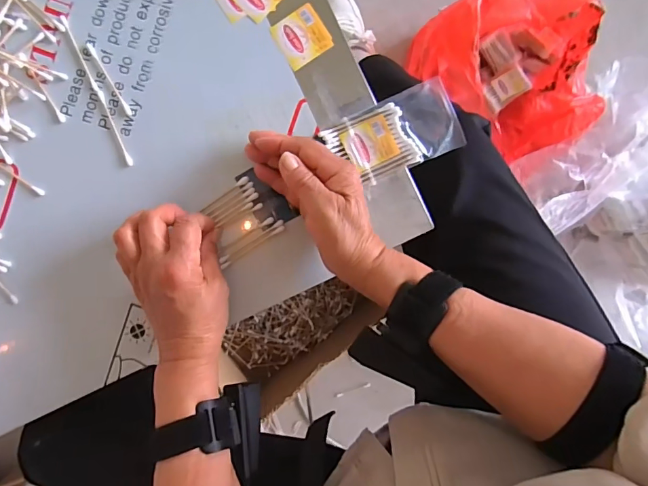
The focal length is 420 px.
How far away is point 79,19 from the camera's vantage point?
0.344 metres

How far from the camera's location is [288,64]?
37.0 centimetres

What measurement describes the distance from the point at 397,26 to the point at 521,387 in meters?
0.739

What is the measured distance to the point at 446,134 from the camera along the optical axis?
391 millimetres

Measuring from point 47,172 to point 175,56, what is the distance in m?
0.160

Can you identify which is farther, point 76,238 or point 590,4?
point 590,4

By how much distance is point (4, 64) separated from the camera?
0.325 m

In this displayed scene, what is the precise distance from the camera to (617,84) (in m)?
0.824

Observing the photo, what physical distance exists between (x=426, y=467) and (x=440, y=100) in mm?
295

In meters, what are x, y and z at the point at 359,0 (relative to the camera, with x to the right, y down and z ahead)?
(0.067, -0.480, 0.799)

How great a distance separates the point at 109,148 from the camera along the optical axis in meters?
0.362

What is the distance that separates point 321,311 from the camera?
809 mm

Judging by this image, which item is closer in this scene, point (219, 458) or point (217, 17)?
point (219, 458)

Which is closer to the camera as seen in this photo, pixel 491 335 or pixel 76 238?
pixel 491 335

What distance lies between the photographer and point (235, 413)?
1.154ft

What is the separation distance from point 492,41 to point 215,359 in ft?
2.339

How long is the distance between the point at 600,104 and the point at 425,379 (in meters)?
0.644

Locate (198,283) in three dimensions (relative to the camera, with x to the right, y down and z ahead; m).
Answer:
(-0.099, 0.031, 0.323)

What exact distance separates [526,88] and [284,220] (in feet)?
1.936

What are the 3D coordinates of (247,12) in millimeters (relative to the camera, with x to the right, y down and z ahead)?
(-70, -211, 360)

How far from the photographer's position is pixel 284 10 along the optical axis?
1.191 ft

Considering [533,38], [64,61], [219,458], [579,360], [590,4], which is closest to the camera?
[579,360]

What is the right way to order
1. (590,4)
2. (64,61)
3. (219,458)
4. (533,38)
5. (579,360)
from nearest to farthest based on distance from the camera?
(579,360)
(219,458)
(64,61)
(590,4)
(533,38)
